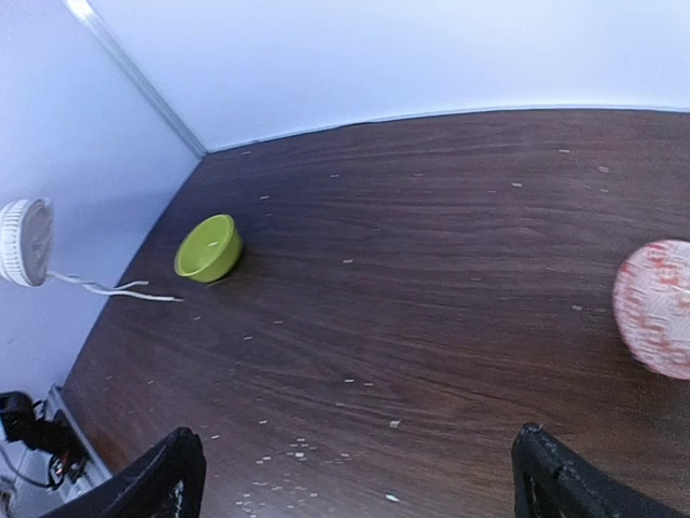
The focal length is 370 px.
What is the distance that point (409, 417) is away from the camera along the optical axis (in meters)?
0.303

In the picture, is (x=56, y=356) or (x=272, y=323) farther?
(x=56, y=356)

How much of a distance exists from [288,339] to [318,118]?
46.2 centimetres

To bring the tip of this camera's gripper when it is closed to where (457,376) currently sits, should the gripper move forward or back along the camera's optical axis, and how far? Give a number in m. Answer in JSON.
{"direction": "forward", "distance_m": 0.213}

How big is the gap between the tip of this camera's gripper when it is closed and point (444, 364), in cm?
24.5

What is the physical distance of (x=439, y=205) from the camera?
0.432m

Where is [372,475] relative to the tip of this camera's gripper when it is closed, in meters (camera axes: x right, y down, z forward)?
(0.018, 0.137, 0.190)

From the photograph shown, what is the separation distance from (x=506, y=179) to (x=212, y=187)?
1.954 feet

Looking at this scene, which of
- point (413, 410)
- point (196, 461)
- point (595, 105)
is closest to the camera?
point (196, 461)

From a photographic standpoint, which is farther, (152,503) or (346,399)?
(346,399)

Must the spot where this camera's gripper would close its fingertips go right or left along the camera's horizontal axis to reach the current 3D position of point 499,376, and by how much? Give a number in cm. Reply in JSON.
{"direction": "right", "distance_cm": 12.7}

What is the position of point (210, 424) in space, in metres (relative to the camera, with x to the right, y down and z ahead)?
(-0.168, 0.201, 0.386)

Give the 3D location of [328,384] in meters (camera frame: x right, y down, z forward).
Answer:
(-0.022, 0.130, 0.357)

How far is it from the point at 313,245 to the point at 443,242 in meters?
0.179

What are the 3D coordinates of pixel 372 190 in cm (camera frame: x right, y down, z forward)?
(3.1, -9.2, 50.2)

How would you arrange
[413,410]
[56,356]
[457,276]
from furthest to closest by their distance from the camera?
[56,356] → [457,276] → [413,410]

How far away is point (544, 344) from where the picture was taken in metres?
0.284

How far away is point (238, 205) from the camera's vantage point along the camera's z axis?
0.647 metres

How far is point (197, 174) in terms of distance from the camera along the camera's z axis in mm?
838

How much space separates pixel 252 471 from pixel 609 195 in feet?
1.592

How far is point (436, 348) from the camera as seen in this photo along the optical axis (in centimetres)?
33.1

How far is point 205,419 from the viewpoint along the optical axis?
395 mm

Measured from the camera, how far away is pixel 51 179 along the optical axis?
0.607 m

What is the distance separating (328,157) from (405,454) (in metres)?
0.477

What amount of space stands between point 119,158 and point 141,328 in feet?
1.473

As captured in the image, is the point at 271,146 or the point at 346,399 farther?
the point at 271,146

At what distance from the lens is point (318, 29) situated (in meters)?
0.521
